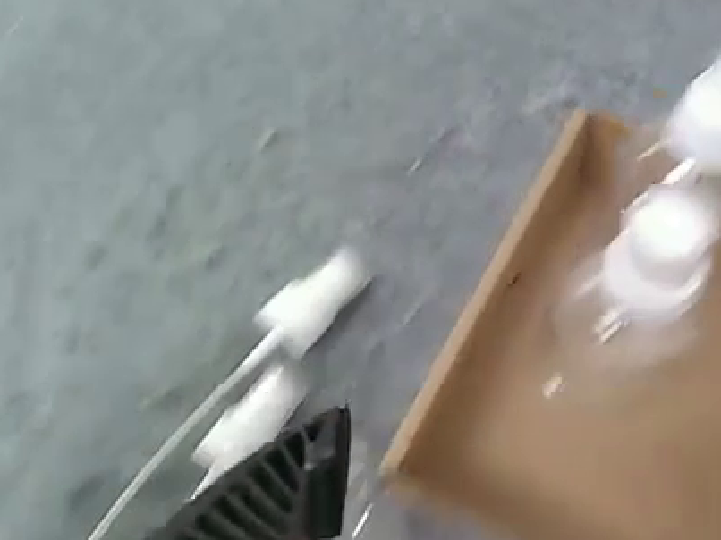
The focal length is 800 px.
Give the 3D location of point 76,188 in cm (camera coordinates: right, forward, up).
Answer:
(-14.7, 43.9, 4.2)

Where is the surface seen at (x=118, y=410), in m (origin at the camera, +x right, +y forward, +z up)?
(-0.111, 0.386, -0.065)

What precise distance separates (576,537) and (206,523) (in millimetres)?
272

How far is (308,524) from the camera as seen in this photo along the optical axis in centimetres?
11.7

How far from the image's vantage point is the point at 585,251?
0.399m

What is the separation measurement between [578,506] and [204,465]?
166 mm

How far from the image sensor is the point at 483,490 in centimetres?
35.4

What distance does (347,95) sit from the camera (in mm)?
451

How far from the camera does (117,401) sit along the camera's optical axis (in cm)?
38.8

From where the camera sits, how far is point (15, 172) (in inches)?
17.66

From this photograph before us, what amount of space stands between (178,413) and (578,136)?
8.86 inches

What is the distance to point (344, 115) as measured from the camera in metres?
0.445

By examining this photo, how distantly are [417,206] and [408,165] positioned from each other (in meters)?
0.026

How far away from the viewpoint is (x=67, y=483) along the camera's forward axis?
375mm

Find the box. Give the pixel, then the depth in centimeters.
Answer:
(711, 467), 34.9 centimeters
